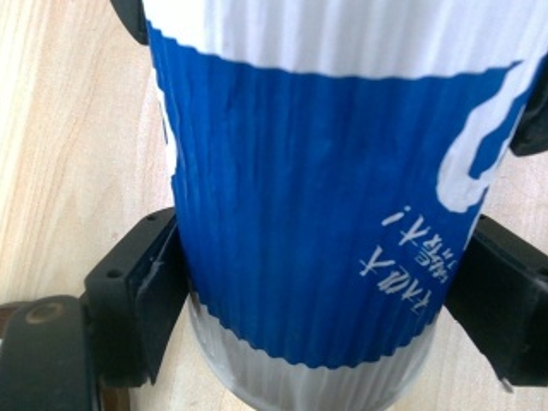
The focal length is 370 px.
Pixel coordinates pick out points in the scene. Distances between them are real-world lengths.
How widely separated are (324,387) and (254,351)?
1.4cm

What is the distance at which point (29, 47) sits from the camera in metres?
0.198

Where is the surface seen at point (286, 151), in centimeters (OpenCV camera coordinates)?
(0.2, -0.6, 4.3)

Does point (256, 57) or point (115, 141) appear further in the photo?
point (115, 141)

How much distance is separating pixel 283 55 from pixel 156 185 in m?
0.164

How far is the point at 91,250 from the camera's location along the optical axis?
191 mm

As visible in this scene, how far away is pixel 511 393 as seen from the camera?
0.177 metres

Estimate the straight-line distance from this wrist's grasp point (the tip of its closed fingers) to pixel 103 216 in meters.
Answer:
0.126

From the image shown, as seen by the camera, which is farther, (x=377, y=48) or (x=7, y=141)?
(x=7, y=141)

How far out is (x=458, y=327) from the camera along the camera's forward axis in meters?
0.180

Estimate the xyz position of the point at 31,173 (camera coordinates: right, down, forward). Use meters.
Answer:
(-0.127, -0.017, 0.195)

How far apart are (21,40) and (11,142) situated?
0.183 ft

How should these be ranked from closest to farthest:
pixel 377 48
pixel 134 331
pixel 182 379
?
pixel 377 48 < pixel 134 331 < pixel 182 379

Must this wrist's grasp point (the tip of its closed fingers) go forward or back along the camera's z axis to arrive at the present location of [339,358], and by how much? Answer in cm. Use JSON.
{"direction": "back", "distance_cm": 5.2}

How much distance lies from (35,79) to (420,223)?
0.721 feet

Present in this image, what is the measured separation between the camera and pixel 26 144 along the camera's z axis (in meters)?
0.196

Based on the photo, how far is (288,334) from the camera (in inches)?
2.37

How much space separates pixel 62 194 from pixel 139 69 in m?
0.077

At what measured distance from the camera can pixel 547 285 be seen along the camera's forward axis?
61 mm

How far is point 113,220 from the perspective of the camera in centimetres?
19.1

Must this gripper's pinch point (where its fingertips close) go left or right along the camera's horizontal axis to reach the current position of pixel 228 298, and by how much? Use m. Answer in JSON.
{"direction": "left", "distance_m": 0.018}

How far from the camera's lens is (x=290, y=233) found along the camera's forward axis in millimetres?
50

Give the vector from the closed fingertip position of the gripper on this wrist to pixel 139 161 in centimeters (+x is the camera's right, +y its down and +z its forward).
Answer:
(-8.0, -3.0, 7.9)

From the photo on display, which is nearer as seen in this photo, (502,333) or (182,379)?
(502,333)

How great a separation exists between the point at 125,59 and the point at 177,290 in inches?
6.21

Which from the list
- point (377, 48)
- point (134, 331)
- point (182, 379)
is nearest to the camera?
point (377, 48)

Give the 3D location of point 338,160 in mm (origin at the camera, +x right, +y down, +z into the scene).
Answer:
(7, -5, 43)
